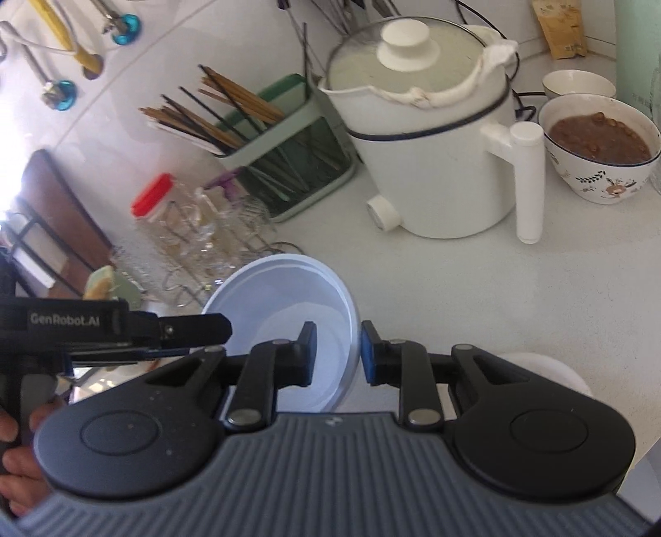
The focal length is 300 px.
The picture puts the surface at (230, 41) at a depth of 368 mm.
The z-distance from the camera to the surface at (269, 298) is 192 mm.
The vector from the surface at (230, 41) to the surface at (352, 188) has a length of 307 mm.
The distance between the lens and the surface at (205, 64) is 378 mm.
